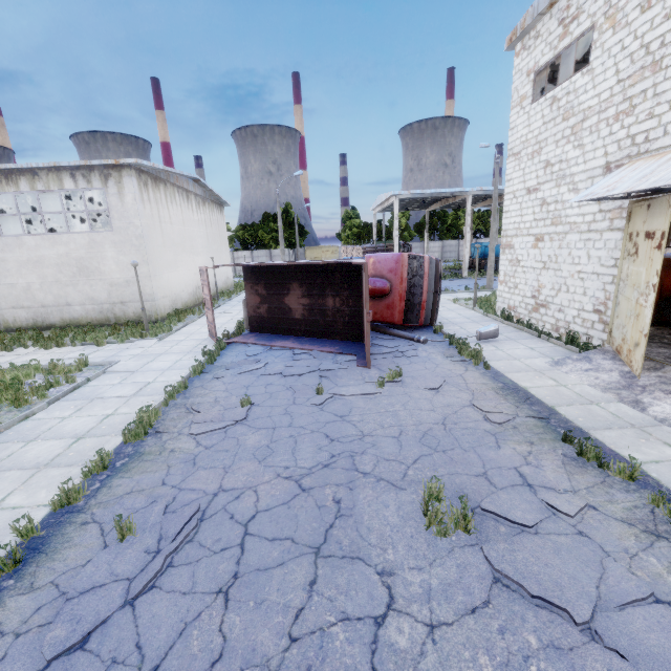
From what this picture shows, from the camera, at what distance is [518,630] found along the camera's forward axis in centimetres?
315

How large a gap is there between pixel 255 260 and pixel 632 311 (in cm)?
4704

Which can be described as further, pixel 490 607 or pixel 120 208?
pixel 120 208

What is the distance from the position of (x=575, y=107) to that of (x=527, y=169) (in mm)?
2639

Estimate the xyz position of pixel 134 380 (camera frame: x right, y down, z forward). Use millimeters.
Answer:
(-6078, 1349, 10156)

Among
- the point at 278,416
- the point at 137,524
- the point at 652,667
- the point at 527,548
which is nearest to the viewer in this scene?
the point at 652,667

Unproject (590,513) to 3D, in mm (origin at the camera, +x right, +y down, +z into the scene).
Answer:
(3389, 2359, 4453)

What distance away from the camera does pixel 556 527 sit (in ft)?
14.0

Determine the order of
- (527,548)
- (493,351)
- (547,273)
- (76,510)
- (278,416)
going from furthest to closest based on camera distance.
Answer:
1. (547,273)
2. (493,351)
3. (278,416)
4. (76,510)
5. (527,548)

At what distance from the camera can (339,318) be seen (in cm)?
1262

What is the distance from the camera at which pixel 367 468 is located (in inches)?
220

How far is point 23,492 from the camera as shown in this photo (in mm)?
5434

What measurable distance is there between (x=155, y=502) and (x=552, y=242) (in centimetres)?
1386

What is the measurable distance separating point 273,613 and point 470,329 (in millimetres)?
12557

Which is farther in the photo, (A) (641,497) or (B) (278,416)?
(B) (278,416)

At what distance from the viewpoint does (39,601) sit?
3.67 metres

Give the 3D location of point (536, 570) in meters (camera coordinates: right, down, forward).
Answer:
(2.19, 2.57, 3.66)

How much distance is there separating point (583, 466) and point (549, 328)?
331 inches

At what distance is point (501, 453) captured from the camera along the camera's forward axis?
5785 millimetres

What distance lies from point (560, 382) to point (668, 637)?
20.6 ft

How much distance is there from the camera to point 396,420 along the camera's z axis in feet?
23.1

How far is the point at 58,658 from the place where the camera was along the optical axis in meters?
3.13
